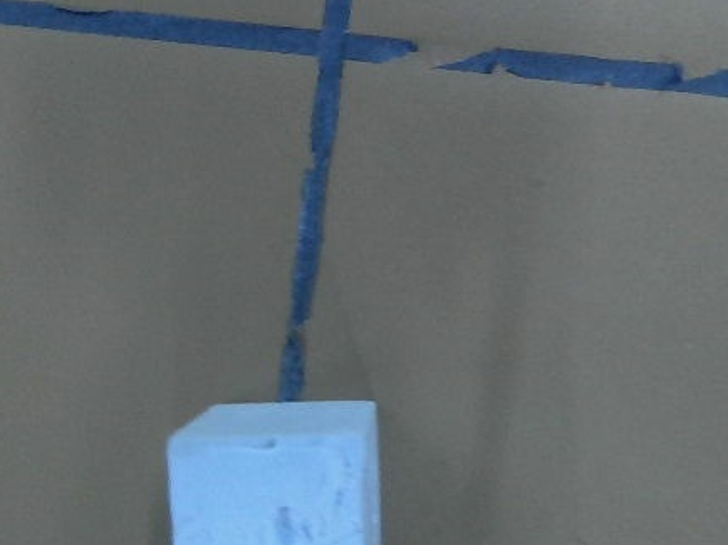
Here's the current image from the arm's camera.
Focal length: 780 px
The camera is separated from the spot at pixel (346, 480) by 22.1 cm.
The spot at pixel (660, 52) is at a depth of 27.4 cm.
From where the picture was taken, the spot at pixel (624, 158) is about 27.5 cm away.
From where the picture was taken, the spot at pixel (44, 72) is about 29.2 cm away.
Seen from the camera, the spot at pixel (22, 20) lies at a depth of 29.2 cm.
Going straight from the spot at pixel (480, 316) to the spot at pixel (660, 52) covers 11.4 cm.
